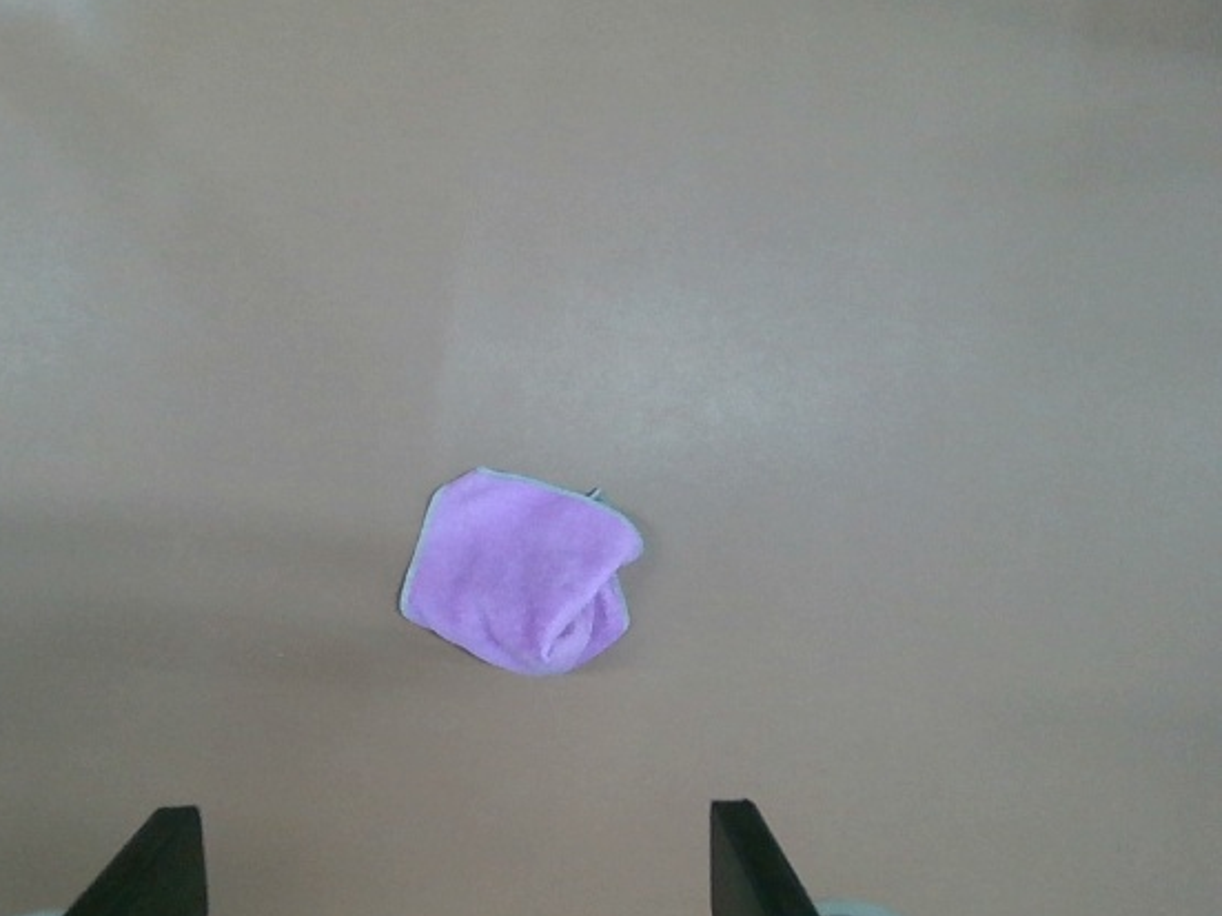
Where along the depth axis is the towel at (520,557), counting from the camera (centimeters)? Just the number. 62.6
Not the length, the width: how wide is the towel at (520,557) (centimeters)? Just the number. 15.9
